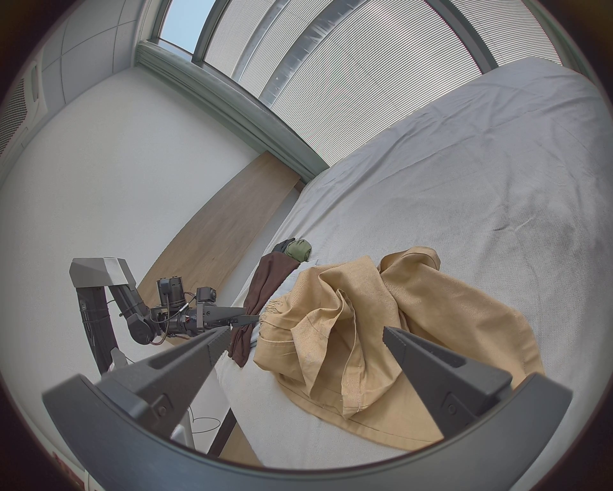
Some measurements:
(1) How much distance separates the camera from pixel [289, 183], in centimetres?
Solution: Pixel [289, 183] sits about 132.7 centimetres away.
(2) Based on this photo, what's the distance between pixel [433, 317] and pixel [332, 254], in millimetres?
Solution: Just about 317 millimetres.
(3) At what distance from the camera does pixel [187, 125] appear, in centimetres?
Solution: Roughly 97.9 centimetres from the viewpoint.
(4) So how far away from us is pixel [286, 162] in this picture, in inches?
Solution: It's about 51.8 inches away.
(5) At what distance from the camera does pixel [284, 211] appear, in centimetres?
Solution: Looks like 126.5 centimetres.
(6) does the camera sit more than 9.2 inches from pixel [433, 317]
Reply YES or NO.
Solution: NO
